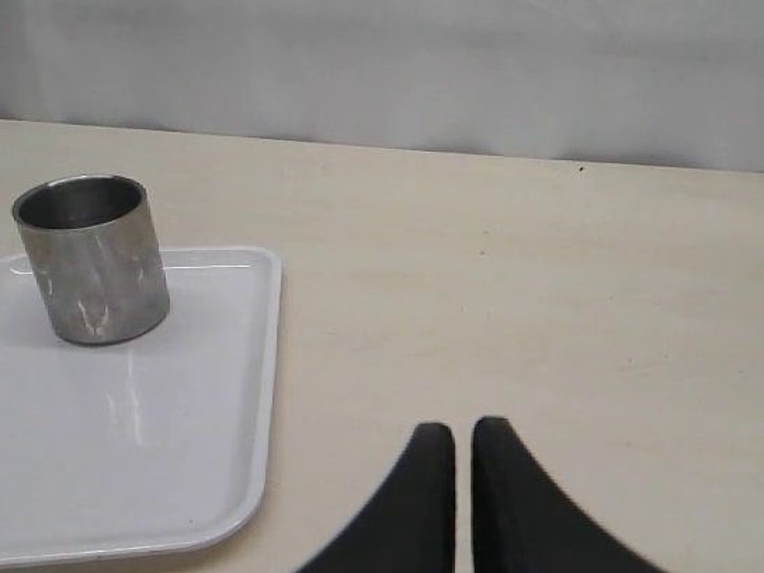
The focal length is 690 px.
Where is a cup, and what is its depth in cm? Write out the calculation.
Pixel: (89, 239)
Edge pixels: (73, 177), (112, 342)
Span in pixels = √((112 − 73)² + (342 − 177)²) = 170 px
Physical span ≈ 10.4 cm
Distance = focal length × physical span ÷ span in pixels = 690 × 10.4 ÷ 170 = 42.2 cm
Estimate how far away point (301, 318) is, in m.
0.464
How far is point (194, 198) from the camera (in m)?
0.592
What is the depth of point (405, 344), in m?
0.449
